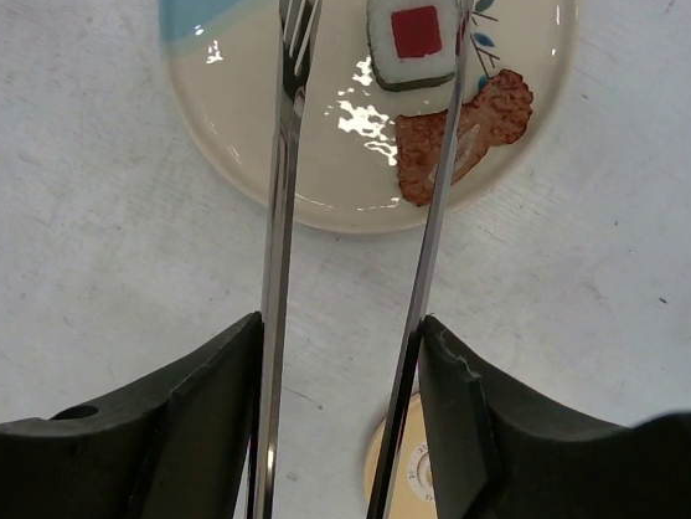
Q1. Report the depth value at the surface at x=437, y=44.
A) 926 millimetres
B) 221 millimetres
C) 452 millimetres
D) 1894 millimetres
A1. B)

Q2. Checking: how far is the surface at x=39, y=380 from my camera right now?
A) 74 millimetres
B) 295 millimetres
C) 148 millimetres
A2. B)

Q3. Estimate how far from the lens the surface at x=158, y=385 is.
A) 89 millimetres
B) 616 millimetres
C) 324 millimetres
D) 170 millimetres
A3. A)

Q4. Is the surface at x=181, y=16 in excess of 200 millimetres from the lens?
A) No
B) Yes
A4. B)

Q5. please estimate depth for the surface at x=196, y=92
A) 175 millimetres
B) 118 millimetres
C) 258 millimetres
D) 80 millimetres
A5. C)

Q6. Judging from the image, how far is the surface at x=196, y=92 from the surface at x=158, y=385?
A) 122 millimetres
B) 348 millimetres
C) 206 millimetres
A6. C)

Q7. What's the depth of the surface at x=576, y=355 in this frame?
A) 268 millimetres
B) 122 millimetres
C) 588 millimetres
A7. A)

